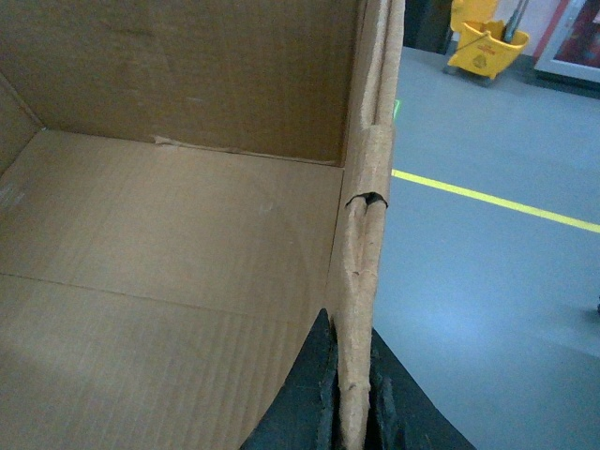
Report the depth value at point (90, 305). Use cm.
Approximately 26.8 cm.
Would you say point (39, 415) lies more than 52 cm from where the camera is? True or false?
false
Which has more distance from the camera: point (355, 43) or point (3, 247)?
Farther: point (3, 247)
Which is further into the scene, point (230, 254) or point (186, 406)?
I'd go with point (230, 254).
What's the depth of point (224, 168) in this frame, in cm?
Roughly 32.9 cm from the viewpoint.
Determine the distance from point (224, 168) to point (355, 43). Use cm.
About 15.8 cm, straight-line.
